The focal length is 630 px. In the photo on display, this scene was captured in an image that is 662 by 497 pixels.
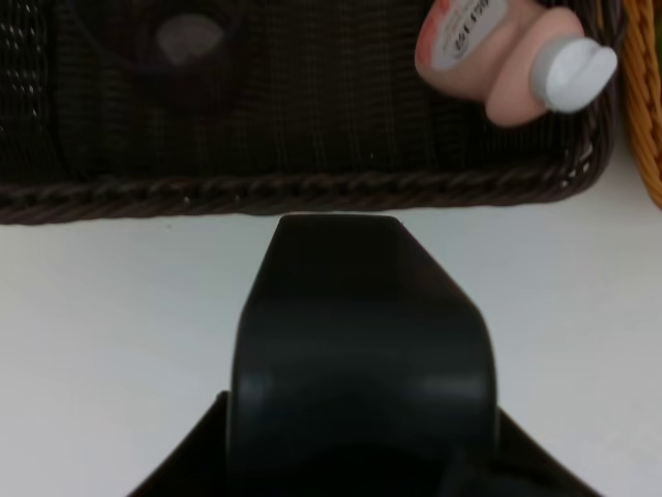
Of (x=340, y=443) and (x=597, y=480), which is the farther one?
(x=597, y=480)

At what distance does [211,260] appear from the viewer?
343mm

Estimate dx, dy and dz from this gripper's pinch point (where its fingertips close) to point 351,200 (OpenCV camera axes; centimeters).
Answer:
(0.2, -5.1, 12.4)

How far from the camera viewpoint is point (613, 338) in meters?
0.36

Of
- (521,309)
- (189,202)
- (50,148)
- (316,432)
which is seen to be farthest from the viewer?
(521,309)

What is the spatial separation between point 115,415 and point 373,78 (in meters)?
0.23

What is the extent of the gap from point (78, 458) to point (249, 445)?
292 millimetres

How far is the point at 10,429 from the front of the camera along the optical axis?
1.096ft

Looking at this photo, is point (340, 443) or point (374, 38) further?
point (374, 38)

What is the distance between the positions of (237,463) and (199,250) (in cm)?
26.6

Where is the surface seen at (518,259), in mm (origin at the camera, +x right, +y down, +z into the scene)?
(103, 4, 354)

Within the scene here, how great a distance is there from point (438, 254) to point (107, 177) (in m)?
0.18

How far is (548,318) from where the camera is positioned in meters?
0.35

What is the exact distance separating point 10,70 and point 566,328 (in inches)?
12.63

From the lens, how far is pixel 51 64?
33.5 cm

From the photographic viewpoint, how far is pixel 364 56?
0.34 metres

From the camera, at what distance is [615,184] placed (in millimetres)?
358

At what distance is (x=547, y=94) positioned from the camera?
242 mm

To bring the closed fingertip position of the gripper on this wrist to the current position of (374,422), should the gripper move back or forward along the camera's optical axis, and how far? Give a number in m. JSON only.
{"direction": "back", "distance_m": 0.039}

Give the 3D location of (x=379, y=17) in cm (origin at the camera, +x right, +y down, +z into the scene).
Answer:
(2.3, -12.8, 34.5)

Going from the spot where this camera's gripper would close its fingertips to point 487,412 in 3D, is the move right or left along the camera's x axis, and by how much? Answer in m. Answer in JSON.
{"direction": "right", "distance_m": 0.018}

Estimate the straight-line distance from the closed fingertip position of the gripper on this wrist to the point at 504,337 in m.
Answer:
0.25

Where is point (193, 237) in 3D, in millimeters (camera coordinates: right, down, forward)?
(-78, -8, 342)

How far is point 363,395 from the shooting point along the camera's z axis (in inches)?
3.34

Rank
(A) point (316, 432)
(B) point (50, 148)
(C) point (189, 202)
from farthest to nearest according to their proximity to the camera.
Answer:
(B) point (50, 148), (C) point (189, 202), (A) point (316, 432)

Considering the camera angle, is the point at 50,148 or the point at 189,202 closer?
the point at 189,202
